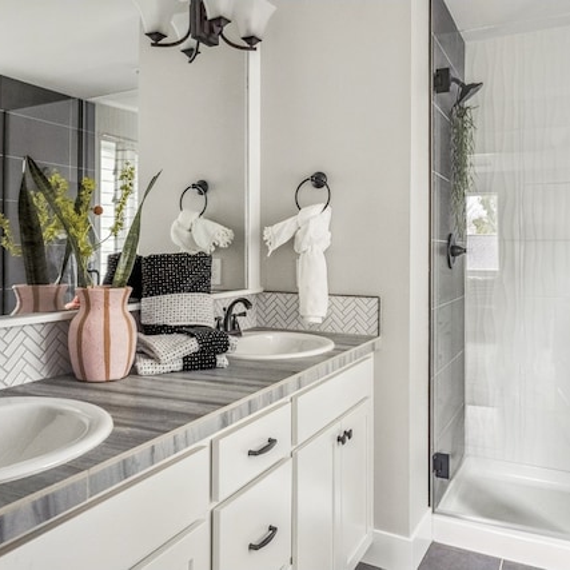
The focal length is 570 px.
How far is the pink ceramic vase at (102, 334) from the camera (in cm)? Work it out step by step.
Opposite edges: (102, 286), (102, 382)
True size ≈ 24.0 cm
Apparent size = 382 - 286 = 96 px
Distance = focal length × true size / apparent size = 570 × 24.0 / 96 = 142.5 cm
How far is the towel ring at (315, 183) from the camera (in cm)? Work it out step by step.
Opposite edges: (323, 172), (323, 210)
True size ≈ 15.2 cm
Apparent size = 210 - 172 = 38 px
Distance = focal length × true size / apparent size = 570 × 15.2 / 38 = 228.0 cm
